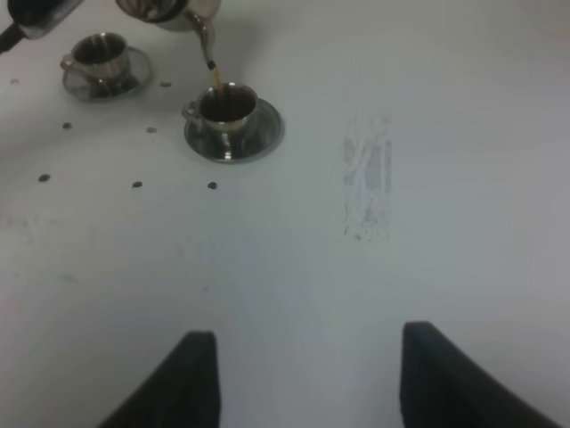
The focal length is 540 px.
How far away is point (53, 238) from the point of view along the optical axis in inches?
17.94

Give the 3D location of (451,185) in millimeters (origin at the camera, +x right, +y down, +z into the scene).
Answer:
(146, -26, 482)

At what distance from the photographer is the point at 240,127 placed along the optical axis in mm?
496

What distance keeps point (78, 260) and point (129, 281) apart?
49 millimetres

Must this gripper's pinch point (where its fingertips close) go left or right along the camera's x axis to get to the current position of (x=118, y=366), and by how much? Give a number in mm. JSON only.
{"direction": "left", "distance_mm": 119}

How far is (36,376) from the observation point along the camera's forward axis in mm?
376

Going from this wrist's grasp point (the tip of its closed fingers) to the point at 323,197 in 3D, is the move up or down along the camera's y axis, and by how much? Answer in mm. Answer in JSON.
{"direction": "up", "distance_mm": 45}

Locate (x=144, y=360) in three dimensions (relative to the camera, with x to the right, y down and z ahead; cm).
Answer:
(-10.0, 10.2, 38.2)

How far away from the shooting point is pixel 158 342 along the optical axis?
391mm

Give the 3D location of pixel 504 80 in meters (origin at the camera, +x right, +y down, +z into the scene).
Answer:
(0.230, -0.142, 0.579)

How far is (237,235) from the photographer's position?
0.453 m

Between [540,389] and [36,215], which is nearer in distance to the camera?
[540,389]

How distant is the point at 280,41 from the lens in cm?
64.2

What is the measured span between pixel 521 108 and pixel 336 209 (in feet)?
0.761

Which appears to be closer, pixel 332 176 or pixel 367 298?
pixel 367 298

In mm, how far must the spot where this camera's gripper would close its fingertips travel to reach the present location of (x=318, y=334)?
277

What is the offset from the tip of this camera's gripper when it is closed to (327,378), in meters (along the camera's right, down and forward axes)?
(0.025, 0.081, 0.249)

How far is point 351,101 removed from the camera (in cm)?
56.4

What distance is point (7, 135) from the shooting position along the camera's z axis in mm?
544

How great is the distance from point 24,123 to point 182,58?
0.602 feet

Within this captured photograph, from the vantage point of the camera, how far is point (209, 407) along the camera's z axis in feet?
0.368

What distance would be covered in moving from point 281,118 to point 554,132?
26.2cm

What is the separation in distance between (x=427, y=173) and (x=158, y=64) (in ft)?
1.080

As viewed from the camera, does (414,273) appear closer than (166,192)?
Yes

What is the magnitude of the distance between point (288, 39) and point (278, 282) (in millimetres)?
343

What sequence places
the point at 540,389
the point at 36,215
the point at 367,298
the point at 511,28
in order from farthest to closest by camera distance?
1. the point at 511,28
2. the point at 36,215
3. the point at 367,298
4. the point at 540,389

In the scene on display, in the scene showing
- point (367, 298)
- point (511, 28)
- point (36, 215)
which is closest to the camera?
point (367, 298)
